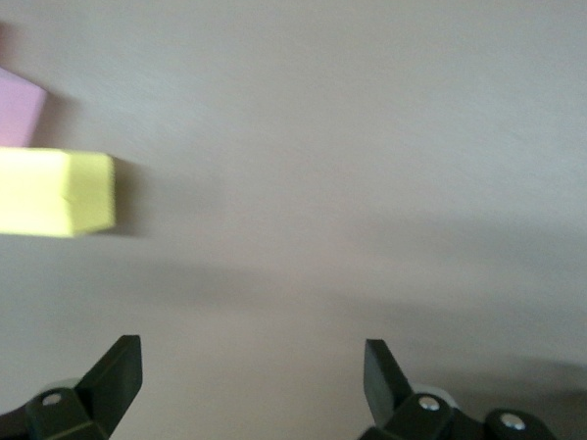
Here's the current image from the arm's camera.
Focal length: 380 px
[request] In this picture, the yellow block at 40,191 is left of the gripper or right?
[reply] left
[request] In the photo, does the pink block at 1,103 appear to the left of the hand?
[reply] yep
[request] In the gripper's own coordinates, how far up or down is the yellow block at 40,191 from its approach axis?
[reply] up 70 millimetres
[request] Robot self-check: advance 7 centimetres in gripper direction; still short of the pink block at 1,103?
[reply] yep
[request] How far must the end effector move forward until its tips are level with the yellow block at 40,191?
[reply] 101 millimetres
